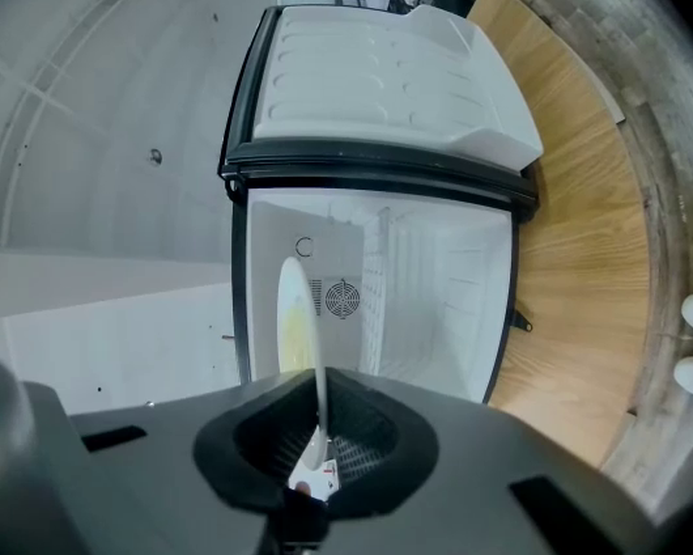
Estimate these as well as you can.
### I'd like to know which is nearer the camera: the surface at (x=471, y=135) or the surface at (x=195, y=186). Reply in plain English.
Between the surface at (x=471, y=135) and the surface at (x=195, y=186), the one more in the foreground is the surface at (x=471, y=135).

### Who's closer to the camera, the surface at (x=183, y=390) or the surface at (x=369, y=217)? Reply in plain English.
Of the surface at (x=369, y=217) and the surface at (x=183, y=390), the one nearer the lens is the surface at (x=369, y=217).

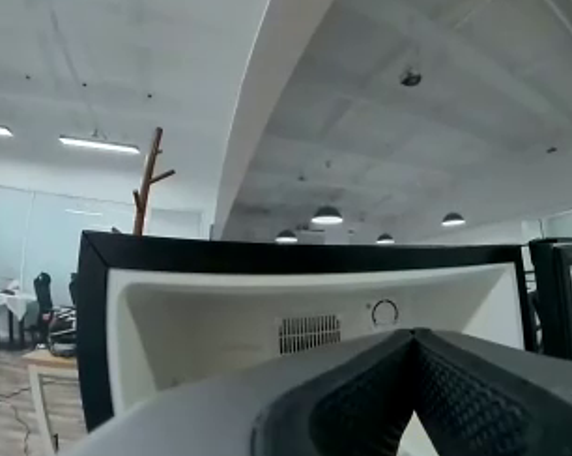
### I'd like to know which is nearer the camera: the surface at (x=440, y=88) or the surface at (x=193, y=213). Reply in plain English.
Between the surface at (x=440, y=88) and the surface at (x=193, y=213), the one more in the foreground is the surface at (x=440, y=88).

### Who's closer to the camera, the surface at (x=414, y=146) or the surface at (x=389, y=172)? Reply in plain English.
Of the surface at (x=389, y=172) and the surface at (x=414, y=146), the one nearer the lens is the surface at (x=414, y=146).

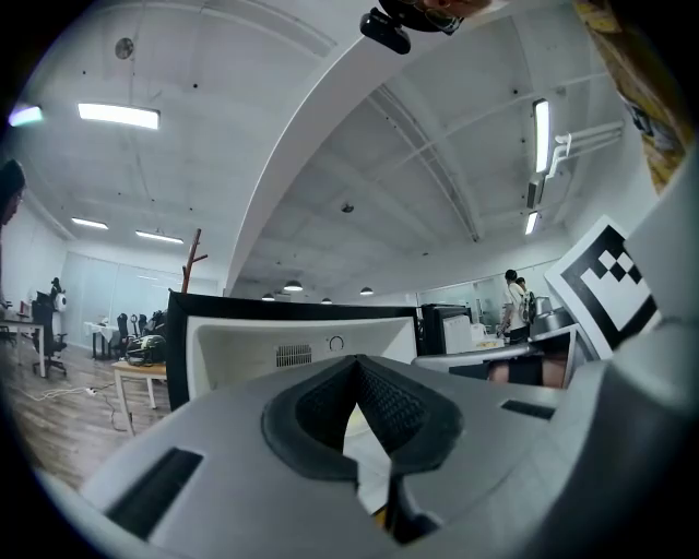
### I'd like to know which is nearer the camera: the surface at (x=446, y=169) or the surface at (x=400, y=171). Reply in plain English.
Between the surface at (x=446, y=169) and the surface at (x=400, y=171), the one more in the foreground is the surface at (x=446, y=169).

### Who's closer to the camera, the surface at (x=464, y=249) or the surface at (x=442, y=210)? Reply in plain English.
Of the surface at (x=442, y=210) and the surface at (x=464, y=249), the one nearer the lens is the surface at (x=442, y=210).

